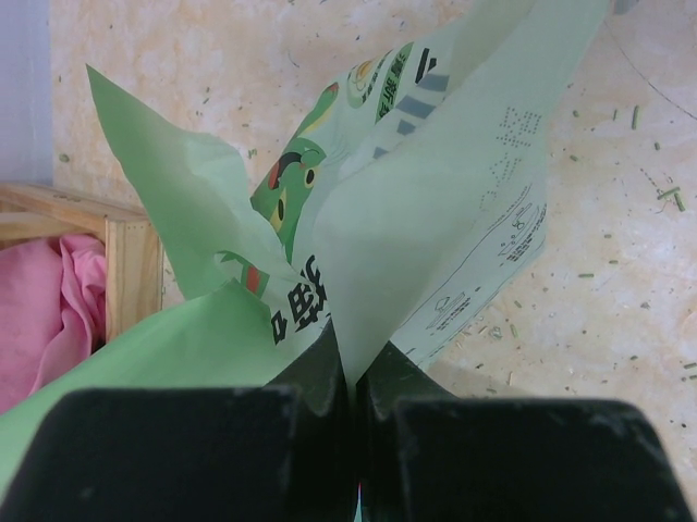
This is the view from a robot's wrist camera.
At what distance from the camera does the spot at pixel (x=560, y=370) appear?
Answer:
Estimated at 27.9 cm.
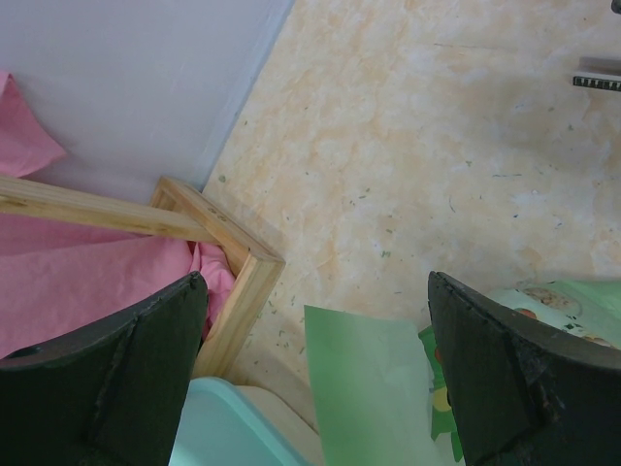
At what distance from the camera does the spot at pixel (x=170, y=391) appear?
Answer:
Estimated at 11.3 cm.
